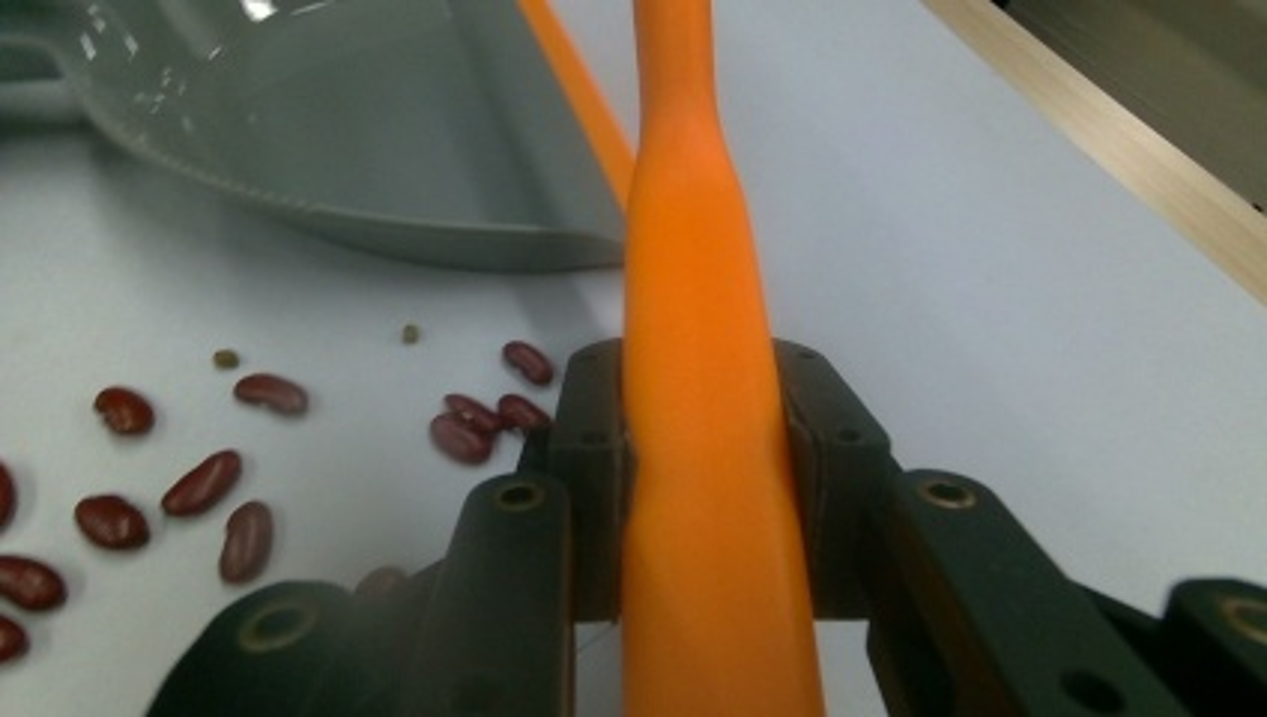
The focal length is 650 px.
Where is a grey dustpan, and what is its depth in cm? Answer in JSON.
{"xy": [345, 135], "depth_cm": 20.7}
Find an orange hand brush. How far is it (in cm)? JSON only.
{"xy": [694, 225], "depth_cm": 9.1}
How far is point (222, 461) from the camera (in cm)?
13.8
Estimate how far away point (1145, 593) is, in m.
0.154
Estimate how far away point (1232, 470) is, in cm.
18.0
